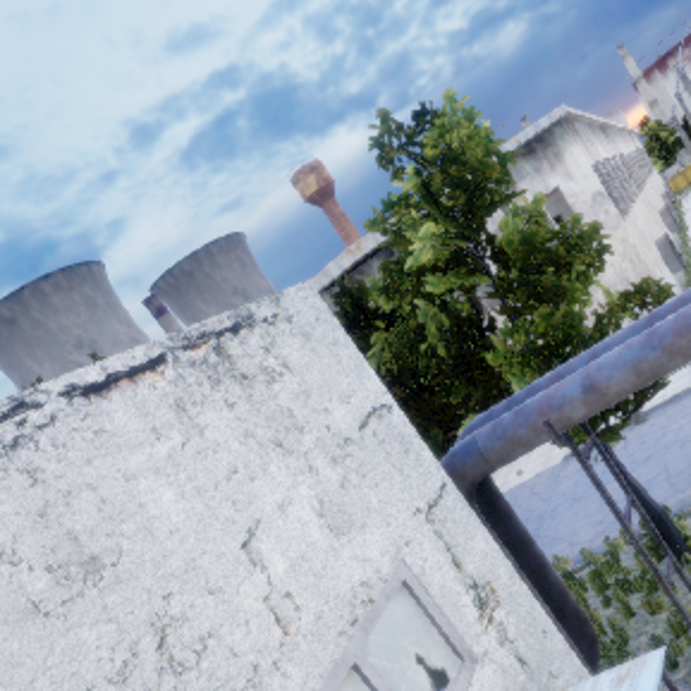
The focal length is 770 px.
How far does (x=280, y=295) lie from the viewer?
8.34 m

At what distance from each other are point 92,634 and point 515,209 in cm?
1200

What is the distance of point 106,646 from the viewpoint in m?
4.59

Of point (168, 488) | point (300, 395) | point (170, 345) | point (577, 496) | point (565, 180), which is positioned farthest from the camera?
point (565, 180)

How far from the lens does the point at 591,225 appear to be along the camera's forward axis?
13.3 metres

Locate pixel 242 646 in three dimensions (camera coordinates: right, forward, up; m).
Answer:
(-0.68, 5.27, -2.08)

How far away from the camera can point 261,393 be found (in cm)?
712

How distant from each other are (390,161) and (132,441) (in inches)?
406

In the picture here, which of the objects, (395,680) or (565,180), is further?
(565,180)

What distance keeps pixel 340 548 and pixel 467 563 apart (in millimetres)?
2100

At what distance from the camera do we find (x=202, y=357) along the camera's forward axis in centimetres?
679

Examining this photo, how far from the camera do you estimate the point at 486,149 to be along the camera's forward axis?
13270 mm

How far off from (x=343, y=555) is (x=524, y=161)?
83.3 feet

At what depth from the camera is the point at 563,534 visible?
63.9 feet

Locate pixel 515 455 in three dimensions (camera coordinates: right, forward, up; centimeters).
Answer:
(214, 930, -139)

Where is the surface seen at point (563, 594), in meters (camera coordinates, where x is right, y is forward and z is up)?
(3.22, 10.63, -3.71)

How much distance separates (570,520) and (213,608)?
16663 mm

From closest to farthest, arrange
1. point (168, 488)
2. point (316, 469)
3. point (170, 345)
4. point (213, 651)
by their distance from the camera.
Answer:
point (213, 651), point (168, 488), point (170, 345), point (316, 469)

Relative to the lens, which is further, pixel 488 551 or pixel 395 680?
pixel 395 680

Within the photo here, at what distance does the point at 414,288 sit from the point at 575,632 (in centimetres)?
639

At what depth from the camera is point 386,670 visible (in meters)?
19.1

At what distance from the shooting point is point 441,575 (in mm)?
7598

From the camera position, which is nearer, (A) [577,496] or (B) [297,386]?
(B) [297,386]
